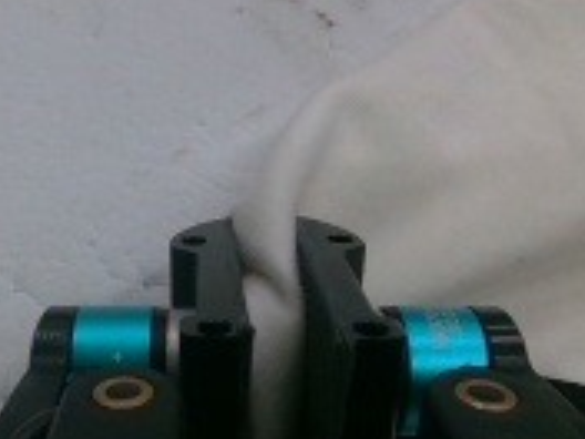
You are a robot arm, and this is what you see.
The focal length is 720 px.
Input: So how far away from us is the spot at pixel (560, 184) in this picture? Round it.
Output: 0.13m.
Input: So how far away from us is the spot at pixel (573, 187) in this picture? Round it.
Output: 0.13m.
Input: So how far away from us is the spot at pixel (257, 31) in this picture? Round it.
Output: 0.15m.
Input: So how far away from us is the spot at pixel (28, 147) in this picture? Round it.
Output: 0.13m.
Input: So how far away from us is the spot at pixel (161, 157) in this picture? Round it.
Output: 0.13m.
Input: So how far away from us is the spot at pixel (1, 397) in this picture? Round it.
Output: 0.10m.
